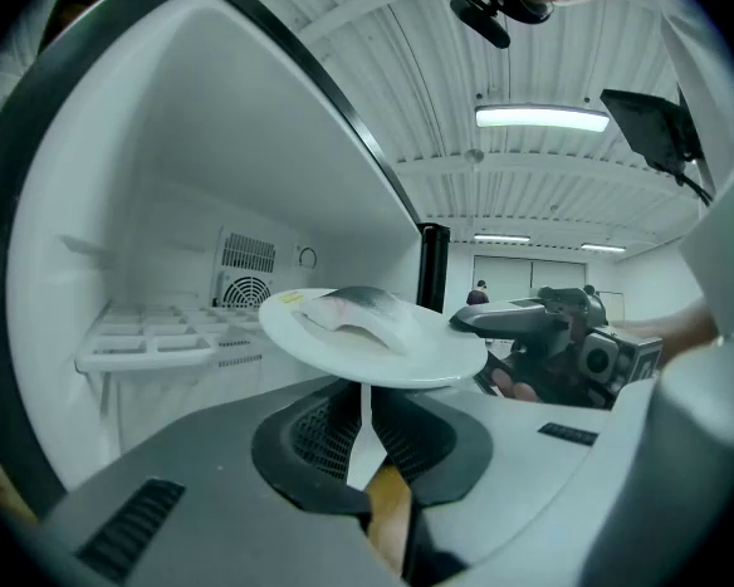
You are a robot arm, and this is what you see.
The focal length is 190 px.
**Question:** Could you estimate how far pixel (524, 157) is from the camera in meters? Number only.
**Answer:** 2.1

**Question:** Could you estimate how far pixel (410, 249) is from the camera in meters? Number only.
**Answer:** 0.4

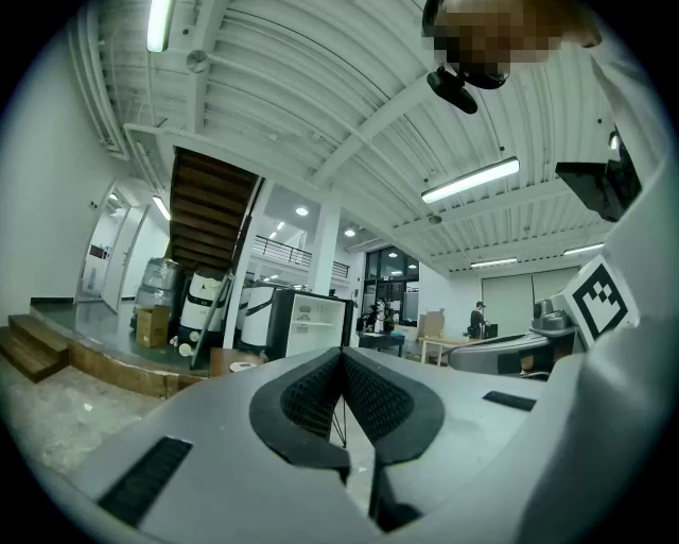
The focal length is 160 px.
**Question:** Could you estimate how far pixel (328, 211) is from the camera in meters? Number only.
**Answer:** 3.0

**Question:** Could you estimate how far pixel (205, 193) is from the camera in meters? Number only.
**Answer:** 2.7

